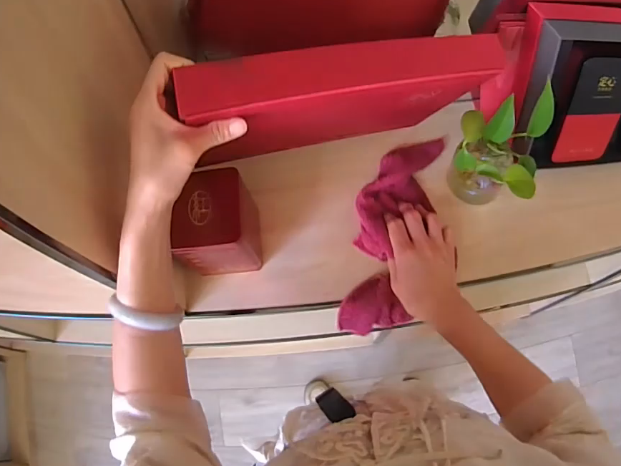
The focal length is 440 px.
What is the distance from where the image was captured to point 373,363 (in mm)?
1374

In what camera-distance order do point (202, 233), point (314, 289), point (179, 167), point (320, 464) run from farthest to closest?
point (314, 289)
point (202, 233)
point (179, 167)
point (320, 464)

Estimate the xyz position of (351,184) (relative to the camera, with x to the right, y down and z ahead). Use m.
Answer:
(0.058, -0.068, 0.614)

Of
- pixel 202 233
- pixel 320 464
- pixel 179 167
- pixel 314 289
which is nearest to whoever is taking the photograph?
pixel 320 464

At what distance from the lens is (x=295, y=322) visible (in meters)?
1.264

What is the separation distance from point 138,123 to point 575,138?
53.9 centimetres

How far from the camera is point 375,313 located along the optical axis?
53.5 cm

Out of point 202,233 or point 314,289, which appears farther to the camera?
point 314,289

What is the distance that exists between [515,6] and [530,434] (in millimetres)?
507

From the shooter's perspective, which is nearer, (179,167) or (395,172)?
(179,167)

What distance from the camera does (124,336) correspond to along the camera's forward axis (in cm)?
35.8

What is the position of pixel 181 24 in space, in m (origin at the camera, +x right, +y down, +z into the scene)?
(-0.202, -0.304, 0.588)

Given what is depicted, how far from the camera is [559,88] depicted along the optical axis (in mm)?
468

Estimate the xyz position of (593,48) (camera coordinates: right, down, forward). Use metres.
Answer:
(0.342, -0.212, 0.416)

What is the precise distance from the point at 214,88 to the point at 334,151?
1.039ft

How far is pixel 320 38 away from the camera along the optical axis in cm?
57.0

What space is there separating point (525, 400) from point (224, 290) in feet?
1.258

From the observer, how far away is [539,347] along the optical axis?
144.3 centimetres

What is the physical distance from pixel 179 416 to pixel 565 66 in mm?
573

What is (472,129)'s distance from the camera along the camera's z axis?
434 millimetres

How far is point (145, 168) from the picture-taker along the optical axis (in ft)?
1.081

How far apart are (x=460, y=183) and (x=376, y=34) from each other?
236 millimetres

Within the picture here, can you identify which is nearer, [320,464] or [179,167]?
[320,464]
